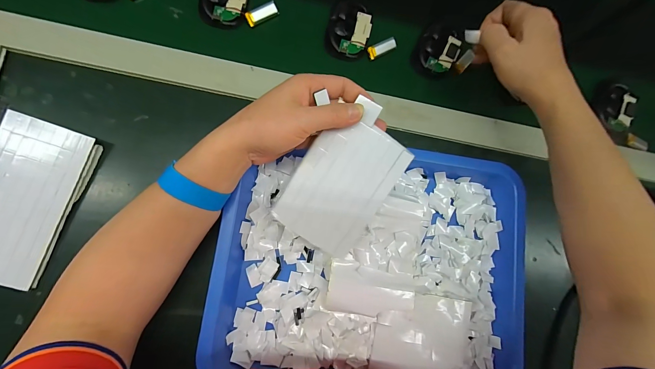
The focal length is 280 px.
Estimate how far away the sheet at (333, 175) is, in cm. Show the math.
Opposite edges: (380, 106), (294, 234)
True size ~ 14.9 cm
Apparent size = sqrt((380 - 294)**2 + (234 - 106)**2) = 154 px
Depth = focal length * true size / apparent size = 280 * 14.9 / 154 = 27.1 cm
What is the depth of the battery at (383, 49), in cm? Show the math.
Opposite edges: (368, 54), (396, 42)
True size ~ 3.9 cm
Apparent size = sqrt((396 - 368)**2 + (54 - 42)**2) = 30 px
Depth = focal length * true size / apparent size = 280 * 3.9 / 30 = 36.4 cm
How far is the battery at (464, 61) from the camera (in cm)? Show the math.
Opposite edges: (473, 51), (456, 70)
True size ~ 3.5 cm
Apparent size = sqrt((473 - 456)**2 + (70 - 51)**2) = 25 px
Depth = focal length * true size / apparent size = 280 * 3.5 / 25 = 39.2 cm
